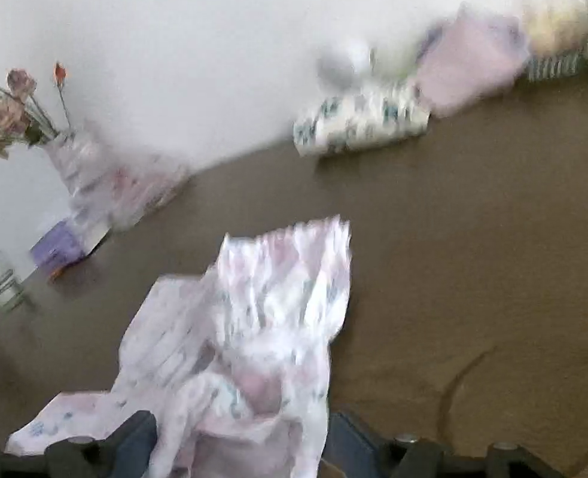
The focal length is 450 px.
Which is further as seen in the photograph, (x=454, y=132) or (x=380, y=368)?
(x=454, y=132)

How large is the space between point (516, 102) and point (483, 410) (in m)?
0.434

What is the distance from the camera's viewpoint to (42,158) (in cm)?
111.7

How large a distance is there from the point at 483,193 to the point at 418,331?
15.4cm

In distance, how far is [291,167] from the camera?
619 mm

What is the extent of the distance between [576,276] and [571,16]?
1.683 feet

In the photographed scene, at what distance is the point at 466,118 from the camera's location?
0.496 metres

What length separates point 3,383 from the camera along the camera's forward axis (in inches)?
17.57

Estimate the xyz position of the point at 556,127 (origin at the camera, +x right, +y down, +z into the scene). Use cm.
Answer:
(26.0, -12.0, 38.1)

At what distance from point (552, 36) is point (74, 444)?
662mm

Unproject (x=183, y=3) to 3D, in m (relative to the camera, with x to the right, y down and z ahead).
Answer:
(-0.188, -0.446, 0.733)

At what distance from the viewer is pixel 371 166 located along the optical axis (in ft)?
1.603

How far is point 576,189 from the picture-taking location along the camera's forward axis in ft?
0.916

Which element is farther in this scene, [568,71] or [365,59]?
[365,59]

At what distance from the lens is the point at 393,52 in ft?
2.156

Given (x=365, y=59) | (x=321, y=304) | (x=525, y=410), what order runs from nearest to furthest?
(x=525, y=410)
(x=321, y=304)
(x=365, y=59)

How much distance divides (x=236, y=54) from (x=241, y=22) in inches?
2.51

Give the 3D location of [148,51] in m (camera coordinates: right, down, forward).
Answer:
(-0.281, -0.389, 0.819)

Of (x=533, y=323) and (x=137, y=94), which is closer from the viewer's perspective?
(x=533, y=323)

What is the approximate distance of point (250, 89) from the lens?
79.3cm

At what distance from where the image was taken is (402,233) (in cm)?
33.2

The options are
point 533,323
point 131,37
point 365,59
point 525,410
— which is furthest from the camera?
point 131,37

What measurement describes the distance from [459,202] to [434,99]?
0.827ft
